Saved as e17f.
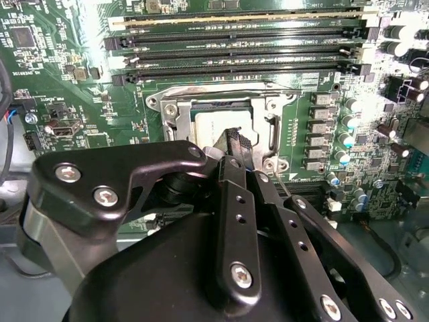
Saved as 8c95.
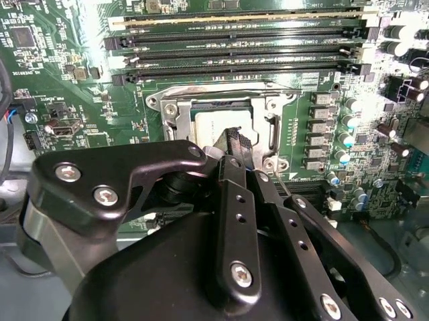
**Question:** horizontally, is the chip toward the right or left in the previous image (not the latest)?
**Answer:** Left.

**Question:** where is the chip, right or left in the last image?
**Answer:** Left.

